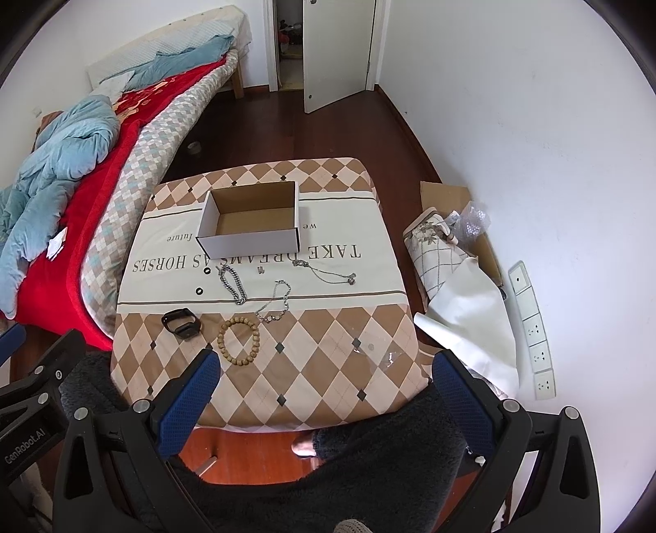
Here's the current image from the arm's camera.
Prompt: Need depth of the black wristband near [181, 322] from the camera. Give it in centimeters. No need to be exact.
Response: 39 cm.

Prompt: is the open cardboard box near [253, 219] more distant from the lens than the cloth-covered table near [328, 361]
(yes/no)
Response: Yes.

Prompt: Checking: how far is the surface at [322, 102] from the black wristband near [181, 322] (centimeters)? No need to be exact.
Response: 183 cm.

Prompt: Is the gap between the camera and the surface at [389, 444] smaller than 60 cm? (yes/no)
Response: Yes.

